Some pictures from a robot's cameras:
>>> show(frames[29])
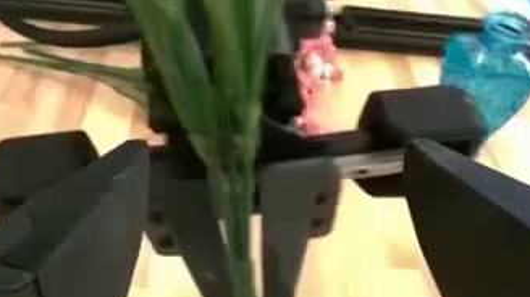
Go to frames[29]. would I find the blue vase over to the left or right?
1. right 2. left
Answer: 1. right
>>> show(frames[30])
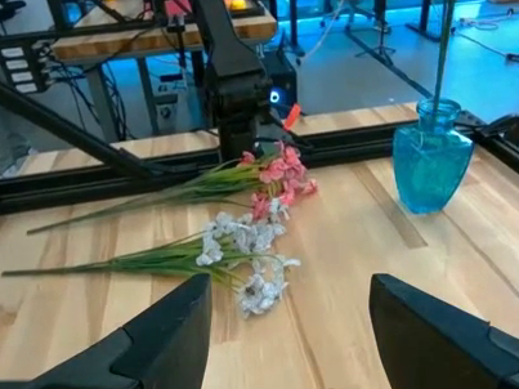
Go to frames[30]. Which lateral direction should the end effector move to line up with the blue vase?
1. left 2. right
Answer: 2. right
